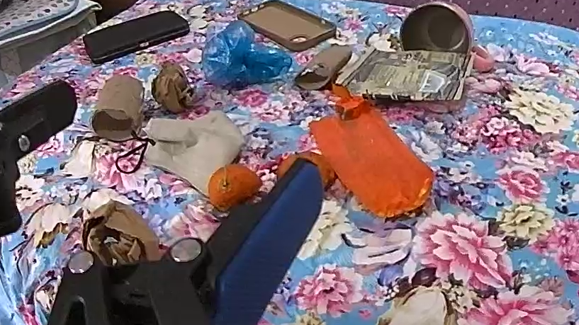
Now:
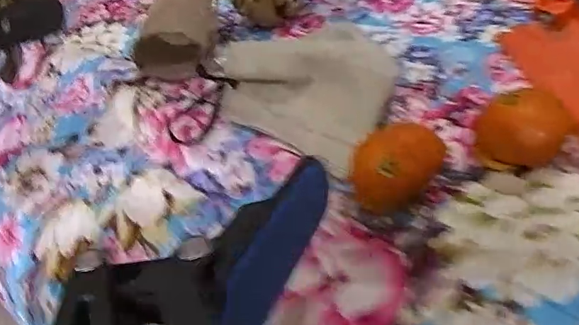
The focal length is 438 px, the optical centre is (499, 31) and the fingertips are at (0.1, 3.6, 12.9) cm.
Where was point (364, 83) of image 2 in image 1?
[224, 147]
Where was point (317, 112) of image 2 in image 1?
[197, 161]
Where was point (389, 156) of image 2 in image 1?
[225, 180]
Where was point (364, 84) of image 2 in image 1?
[224, 147]
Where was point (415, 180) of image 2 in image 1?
[239, 193]
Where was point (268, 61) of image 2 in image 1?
[172, 131]
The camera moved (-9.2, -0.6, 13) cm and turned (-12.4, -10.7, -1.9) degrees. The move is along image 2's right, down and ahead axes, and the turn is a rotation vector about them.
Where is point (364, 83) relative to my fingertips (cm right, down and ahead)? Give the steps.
Match in image 1: (224, 147)
Lens distortion: too large to triangulate
Depth: about 18.0 cm
Right of the camera: about -5.8 cm
Down from the camera: about 2.3 cm
From the fingertips = (right, down, depth) - fingertips = (-5.8, 2.3, 18.0) - (0.1, 3.6, 12.9) = (-5.9, -1.3, 5.1) cm
Between the fingers? no
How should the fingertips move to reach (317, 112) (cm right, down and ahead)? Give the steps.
Match in image 1: (197, 161)
Lens distortion: too large to triangulate
Depth: about 17.0 cm
Right of the camera: about -7.7 cm
Down from the camera: about 3.4 cm
From the fingertips = (right, down, depth) - fingertips = (-7.7, 3.4, 17.0) - (0.1, 3.6, 12.9) = (-7.8, -0.2, 4.1) cm
Between the fingers? no
